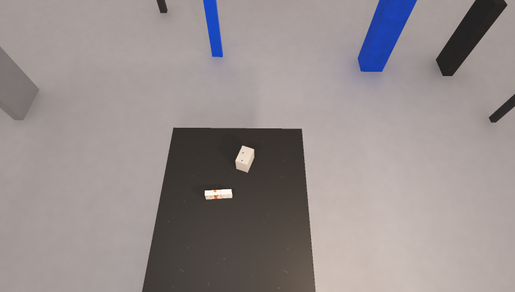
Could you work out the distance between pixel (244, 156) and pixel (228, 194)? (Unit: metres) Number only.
0.16
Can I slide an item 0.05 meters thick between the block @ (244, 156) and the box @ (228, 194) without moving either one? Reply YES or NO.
YES
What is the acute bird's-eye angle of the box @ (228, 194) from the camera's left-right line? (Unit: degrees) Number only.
4
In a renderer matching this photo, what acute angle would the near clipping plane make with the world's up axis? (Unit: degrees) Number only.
59
